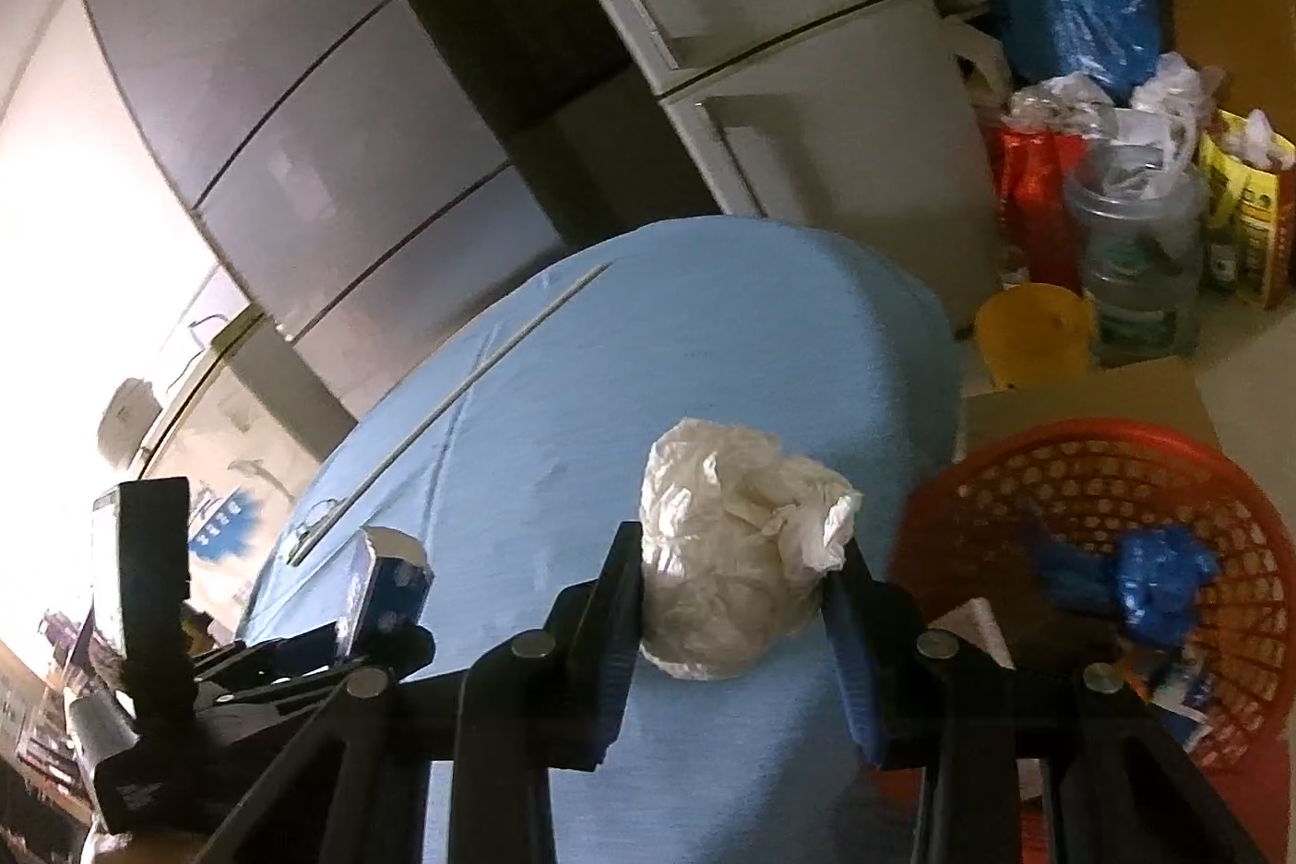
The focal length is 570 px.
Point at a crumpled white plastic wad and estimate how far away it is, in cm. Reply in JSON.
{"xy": [737, 550], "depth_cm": 10.1}
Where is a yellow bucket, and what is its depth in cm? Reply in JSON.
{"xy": [1036, 332], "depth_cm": 84.7}
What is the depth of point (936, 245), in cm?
102.1
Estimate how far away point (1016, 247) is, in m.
1.022
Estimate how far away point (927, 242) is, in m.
1.014
